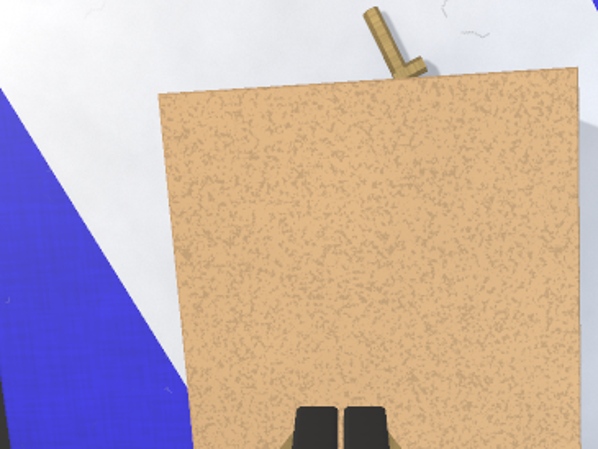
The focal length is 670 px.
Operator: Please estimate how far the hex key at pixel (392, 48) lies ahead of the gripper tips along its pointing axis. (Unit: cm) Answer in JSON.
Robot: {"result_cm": 21.4}
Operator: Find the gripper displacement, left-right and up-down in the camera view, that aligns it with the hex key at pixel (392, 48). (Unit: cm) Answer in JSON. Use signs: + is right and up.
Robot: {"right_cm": 2.2, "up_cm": 4.7}
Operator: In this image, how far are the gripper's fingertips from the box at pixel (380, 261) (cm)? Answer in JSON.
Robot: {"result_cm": 11.5}
